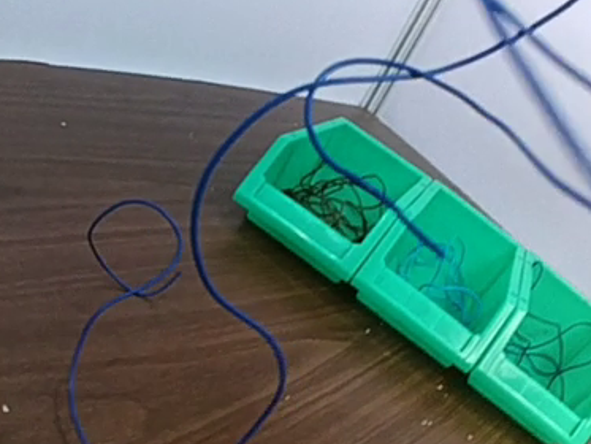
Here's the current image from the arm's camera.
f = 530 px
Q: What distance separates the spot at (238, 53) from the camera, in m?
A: 0.745
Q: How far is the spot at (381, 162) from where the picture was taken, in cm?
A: 55.2
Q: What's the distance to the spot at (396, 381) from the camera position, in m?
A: 0.390
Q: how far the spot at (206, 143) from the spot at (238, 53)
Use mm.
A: 246
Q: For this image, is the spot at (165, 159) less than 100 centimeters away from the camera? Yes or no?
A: Yes
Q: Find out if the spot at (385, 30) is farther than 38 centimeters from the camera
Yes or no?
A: Yes
